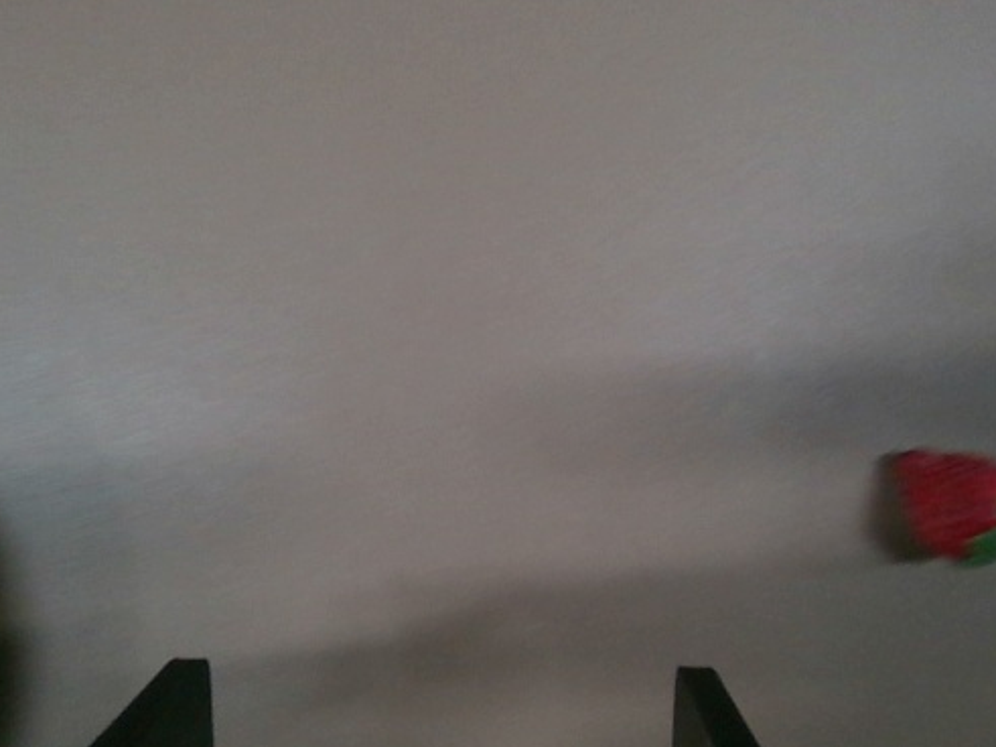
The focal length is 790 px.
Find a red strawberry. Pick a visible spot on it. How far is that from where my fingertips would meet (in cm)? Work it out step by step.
Where the fingertips would meet: pixel (443, 710), depth ≈ 16.4 cm
Red strawberry: pixel (966, 506), depth ≈ 21.6 cm
Forward = object depth - fingertip depth = 21.6 - 16.4 = 5.2 cm
Right of the fingertips ≈ 14.1 cm
Down from the fingertips ≈ -3.6 cm
Total distance = √(forward² + right² + down²) = √(5.2² + 14.1² + (-3.6)²) = 15.5 cm
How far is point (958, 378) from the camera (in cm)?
24.4
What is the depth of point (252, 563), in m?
0.23
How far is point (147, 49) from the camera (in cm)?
23.1
